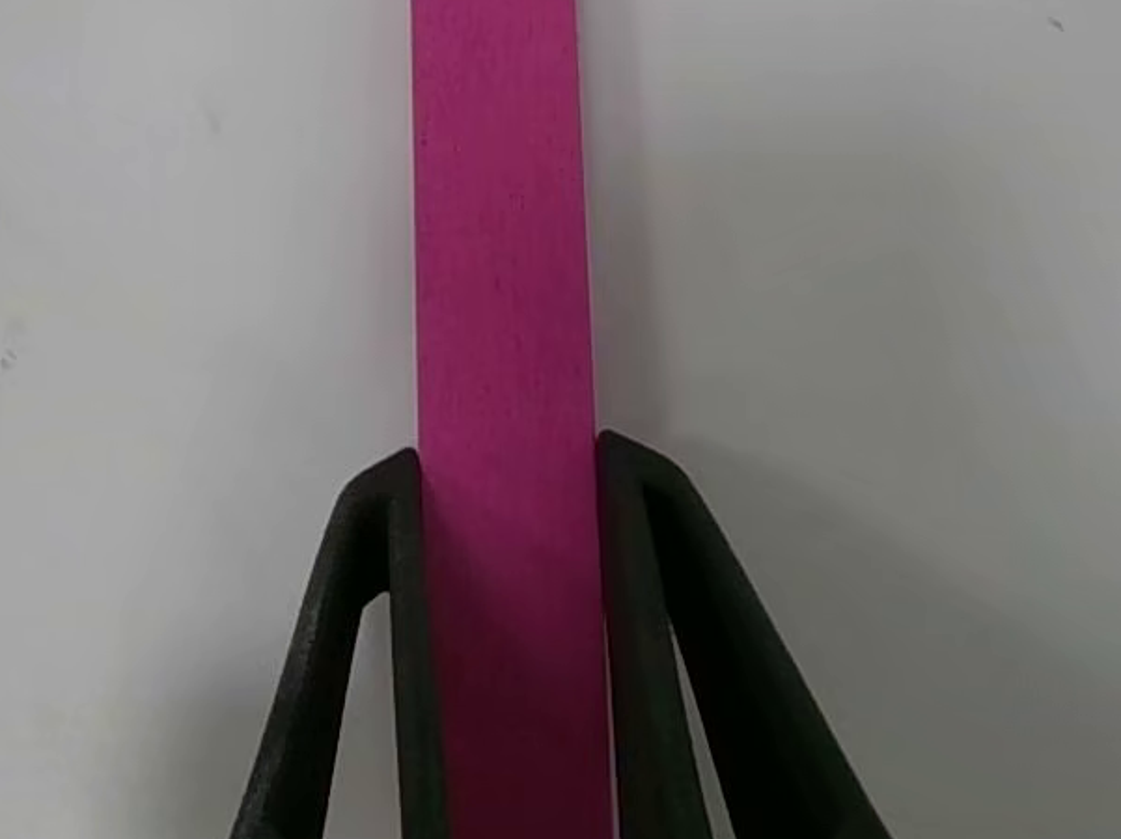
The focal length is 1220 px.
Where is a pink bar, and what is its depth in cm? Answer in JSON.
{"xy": [500, 176], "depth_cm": 12.7}
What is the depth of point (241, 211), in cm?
14.1
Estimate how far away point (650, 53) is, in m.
0.140
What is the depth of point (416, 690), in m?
0.098
